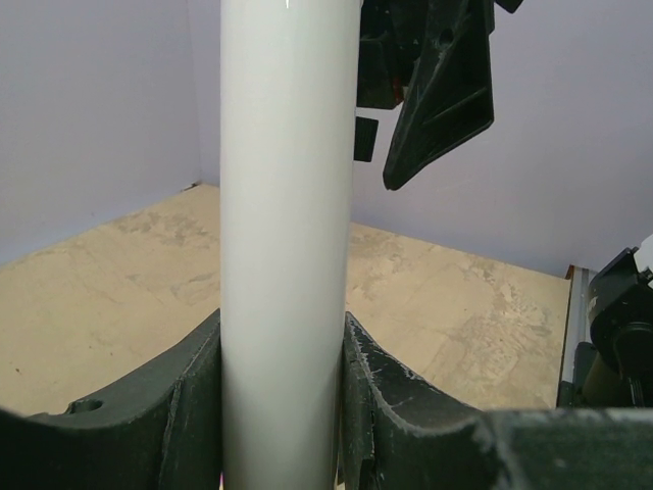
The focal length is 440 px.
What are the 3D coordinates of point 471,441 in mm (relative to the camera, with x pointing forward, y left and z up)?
(39, -13, -18)

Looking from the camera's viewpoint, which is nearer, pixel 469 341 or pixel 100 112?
pixel 469 341

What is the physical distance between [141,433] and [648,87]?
672 millimetres

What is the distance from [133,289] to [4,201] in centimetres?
24.6

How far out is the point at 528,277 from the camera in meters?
0.646

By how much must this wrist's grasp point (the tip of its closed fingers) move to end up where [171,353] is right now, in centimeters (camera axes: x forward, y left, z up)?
(-4.6, 2.2, 0.0)

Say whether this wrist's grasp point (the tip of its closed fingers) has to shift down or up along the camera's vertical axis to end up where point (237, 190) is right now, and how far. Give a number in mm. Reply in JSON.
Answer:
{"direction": "up", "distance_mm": 39}

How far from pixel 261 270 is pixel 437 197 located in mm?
654

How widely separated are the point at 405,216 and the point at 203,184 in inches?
17.13

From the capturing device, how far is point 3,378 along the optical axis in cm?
41.3

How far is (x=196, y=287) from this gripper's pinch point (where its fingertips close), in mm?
457

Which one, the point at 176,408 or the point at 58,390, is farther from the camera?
the point at 58,390

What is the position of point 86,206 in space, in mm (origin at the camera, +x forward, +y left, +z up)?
(723, 408, 65)

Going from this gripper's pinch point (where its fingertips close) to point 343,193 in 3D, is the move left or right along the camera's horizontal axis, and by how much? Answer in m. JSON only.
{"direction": "right", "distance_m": 0.018}

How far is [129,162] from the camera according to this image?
77.8 cm

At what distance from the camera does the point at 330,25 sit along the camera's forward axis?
99 millimetres

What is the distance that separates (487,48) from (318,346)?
0.206 metres

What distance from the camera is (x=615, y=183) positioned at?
0.598 meters

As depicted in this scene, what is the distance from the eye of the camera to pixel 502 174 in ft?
2.169

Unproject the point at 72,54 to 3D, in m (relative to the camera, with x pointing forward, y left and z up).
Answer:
(0.644, 0.384, 0.288)

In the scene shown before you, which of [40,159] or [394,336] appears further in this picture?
[40,159]

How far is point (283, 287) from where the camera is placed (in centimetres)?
10.4

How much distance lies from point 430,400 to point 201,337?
0.209 ft

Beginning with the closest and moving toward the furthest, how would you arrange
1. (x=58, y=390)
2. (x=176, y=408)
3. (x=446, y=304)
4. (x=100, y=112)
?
(x=176, y=408) → (x=58, y=390) → (x=446, y=304) → (x=100, y=112)

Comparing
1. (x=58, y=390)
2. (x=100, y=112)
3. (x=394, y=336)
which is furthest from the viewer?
(x=100, y=112)

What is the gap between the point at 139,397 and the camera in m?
0.076

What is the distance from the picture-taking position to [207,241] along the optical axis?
693mm
